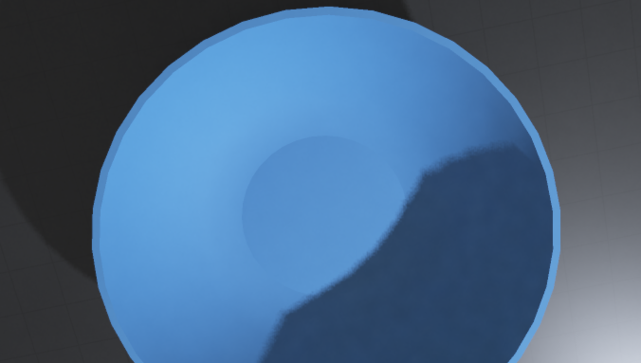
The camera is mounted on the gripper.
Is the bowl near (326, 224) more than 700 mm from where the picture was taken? No.
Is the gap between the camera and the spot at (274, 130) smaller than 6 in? No.
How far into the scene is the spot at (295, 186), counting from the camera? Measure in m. Approximately 0.313 m.
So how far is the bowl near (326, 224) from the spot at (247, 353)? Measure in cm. Approximately 7.1 cm.
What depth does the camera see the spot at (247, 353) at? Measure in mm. Approximately 311 mm.
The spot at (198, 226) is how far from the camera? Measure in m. Approximately 0.309 m.
